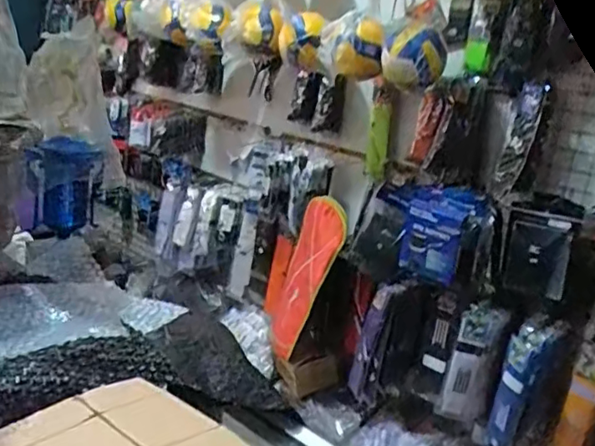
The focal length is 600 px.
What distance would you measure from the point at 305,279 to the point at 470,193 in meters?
0.65

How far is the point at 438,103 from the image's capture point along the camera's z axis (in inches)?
76.62

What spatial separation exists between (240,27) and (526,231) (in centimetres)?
122.9

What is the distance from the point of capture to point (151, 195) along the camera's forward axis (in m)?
2.71

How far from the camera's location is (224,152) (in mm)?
2780

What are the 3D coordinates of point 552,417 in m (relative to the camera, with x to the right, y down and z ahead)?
(0.736, 0.560, 1.723)

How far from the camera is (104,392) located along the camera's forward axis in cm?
56.5

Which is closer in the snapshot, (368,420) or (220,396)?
(220,396)

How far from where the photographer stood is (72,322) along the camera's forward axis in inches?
26.42

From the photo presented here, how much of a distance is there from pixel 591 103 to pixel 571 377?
2.536 ft

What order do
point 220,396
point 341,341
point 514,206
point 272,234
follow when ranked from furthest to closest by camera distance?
point 272,234 → point 341,341 → point 514,206 → point 220,396

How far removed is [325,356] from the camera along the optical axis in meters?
2.15

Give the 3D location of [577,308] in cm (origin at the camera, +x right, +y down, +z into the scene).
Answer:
(77.2, 23.7, 165.0)

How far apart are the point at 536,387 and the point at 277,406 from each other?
124.4cm

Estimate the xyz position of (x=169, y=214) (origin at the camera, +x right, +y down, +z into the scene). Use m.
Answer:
(-0.584, -0.040, 2.720)

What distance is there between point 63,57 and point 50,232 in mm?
244

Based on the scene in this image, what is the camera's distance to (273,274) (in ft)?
7.73

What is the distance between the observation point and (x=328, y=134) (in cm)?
236.8

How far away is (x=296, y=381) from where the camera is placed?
2.20 meters

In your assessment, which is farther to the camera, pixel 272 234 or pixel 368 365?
pixel 272 234

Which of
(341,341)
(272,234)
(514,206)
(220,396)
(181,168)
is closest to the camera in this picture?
(220,396)

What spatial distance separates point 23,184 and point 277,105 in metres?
1.84

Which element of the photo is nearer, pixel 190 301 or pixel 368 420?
pixel 368 420
